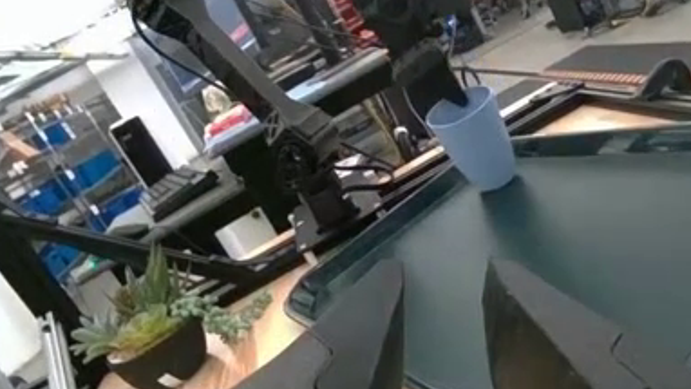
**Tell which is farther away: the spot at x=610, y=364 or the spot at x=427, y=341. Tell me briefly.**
The spot at x=427, y=341 is further away.

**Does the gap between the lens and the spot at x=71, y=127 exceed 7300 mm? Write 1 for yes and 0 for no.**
0

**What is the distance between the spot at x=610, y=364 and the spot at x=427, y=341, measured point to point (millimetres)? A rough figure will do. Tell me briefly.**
I'd say 417 mm.

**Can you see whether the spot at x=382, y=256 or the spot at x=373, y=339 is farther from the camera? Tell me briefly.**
It would be the spot at x=382, y=256.

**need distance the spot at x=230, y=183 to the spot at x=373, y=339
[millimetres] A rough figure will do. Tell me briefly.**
Just about 1023 mm.

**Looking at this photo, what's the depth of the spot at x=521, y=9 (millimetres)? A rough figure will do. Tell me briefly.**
It's roughly 4658 mm from the lens.

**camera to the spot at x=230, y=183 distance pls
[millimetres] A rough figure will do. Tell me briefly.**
That's 1074 mm.

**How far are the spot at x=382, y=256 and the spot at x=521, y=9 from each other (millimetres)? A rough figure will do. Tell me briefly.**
I'd say 4531 mm.

